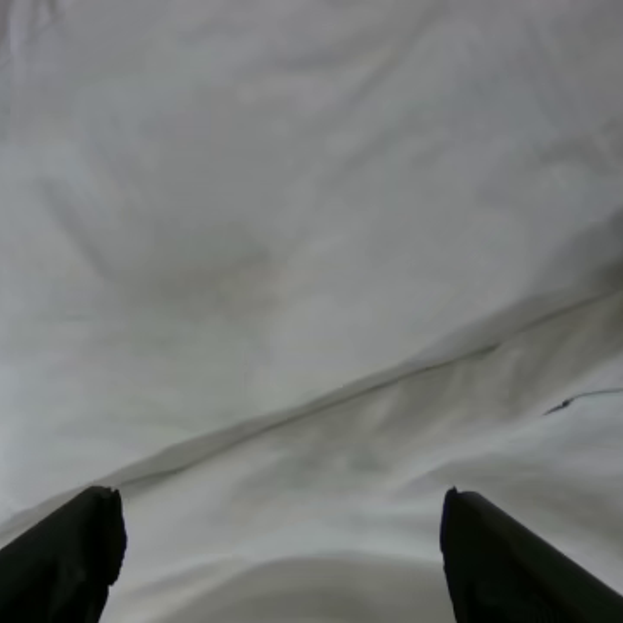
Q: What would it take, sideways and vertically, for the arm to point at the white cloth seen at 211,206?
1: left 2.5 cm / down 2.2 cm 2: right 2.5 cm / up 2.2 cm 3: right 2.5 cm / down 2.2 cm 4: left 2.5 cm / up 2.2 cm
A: 4
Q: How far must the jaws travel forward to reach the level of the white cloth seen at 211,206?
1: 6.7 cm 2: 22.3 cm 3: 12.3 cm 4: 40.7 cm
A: 3
